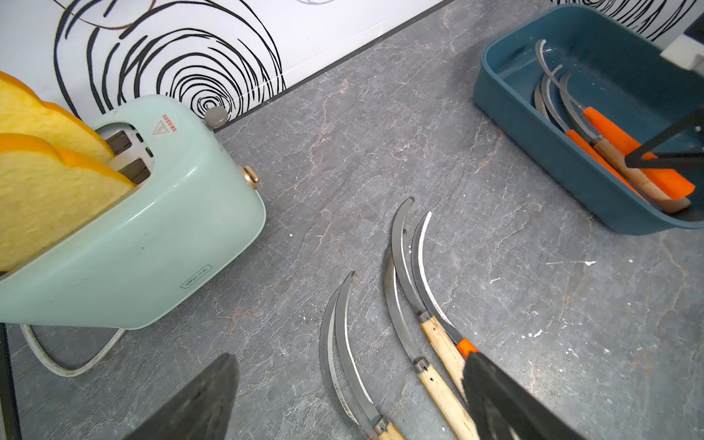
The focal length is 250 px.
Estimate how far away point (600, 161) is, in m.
0.370
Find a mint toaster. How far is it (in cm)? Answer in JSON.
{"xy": [152, 228], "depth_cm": 21.8}
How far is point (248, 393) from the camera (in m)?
0.293
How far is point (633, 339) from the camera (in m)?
0.300
